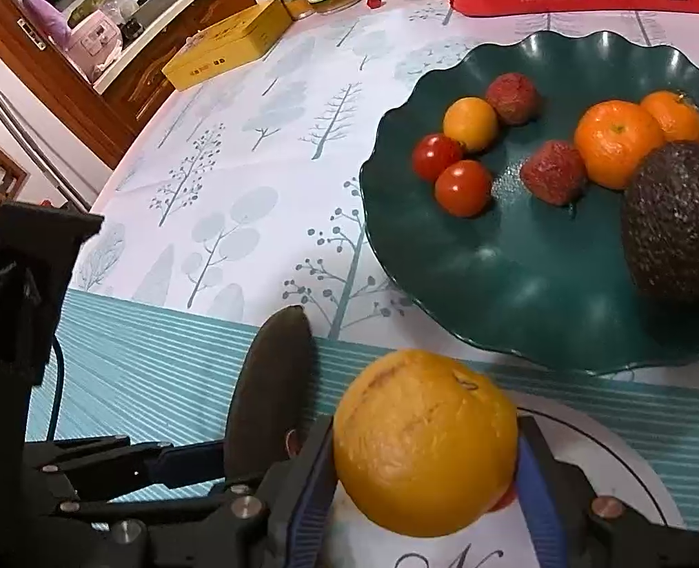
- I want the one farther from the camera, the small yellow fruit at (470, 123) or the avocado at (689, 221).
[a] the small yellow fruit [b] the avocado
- a
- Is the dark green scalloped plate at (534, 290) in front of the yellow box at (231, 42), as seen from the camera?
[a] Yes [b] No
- a
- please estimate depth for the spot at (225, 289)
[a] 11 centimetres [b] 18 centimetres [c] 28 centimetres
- c
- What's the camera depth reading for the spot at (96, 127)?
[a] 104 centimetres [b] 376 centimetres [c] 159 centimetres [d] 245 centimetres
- a
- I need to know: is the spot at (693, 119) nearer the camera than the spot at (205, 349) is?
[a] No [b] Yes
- b
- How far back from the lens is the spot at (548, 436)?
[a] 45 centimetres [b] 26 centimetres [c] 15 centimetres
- c
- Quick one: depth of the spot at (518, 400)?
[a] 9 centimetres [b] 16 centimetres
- b
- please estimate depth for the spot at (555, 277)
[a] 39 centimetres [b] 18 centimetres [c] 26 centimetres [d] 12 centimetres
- b
